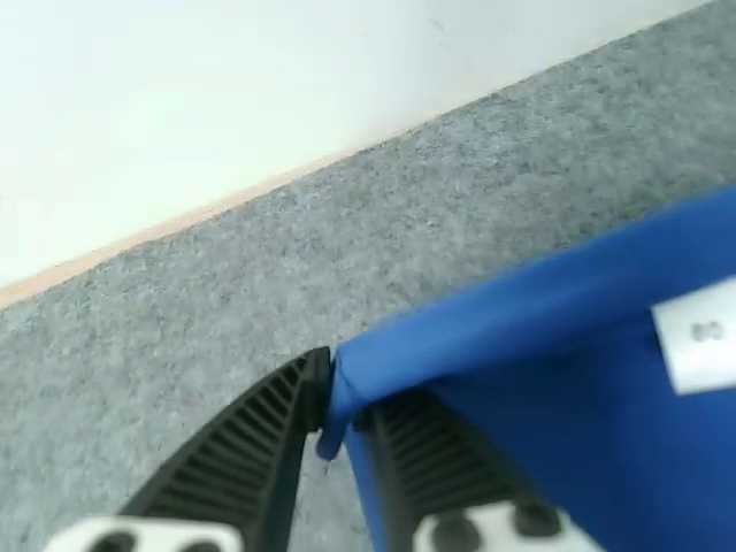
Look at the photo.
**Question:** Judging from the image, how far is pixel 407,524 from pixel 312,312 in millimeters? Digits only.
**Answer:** 156

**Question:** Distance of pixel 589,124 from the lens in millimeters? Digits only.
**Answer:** 232

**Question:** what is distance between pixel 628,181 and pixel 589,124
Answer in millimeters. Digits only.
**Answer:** 35

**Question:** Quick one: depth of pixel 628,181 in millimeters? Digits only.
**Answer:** 214

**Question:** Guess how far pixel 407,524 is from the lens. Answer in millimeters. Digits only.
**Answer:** 80

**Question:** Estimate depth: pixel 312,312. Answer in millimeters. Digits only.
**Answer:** 231

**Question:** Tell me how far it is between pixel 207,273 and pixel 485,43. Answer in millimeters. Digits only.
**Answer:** 174

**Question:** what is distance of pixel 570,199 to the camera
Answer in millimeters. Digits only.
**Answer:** 218

